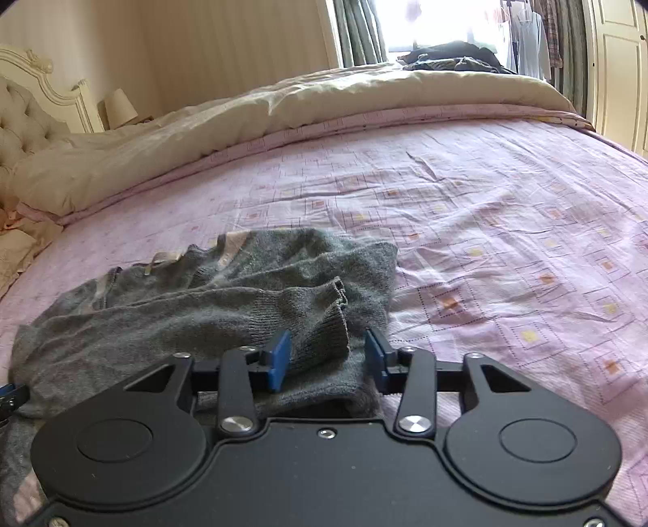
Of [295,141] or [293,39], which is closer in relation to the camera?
[295,141]

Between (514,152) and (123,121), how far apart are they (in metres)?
1.922

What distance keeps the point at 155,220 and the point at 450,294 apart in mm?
434

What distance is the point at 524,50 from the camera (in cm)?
129.2

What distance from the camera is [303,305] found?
0.628ft

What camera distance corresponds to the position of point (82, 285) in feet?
0.954

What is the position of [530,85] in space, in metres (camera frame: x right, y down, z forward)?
(0.521, -0.462, 0.543)

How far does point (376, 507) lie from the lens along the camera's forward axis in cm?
3.6

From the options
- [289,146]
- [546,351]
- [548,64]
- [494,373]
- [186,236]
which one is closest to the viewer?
[494,373]

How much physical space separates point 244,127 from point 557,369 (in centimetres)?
63.9

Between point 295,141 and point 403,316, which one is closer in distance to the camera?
point 403,316

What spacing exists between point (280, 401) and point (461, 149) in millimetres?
421

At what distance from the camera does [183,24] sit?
1.532m

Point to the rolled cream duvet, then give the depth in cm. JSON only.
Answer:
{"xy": [284, 106], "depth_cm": 56.2}

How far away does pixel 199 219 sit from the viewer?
1.220ft

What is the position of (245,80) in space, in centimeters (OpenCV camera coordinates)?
(-58.9, -130.9, 180.1)

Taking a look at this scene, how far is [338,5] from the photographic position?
5.116 feet

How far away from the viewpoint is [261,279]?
22.5cm
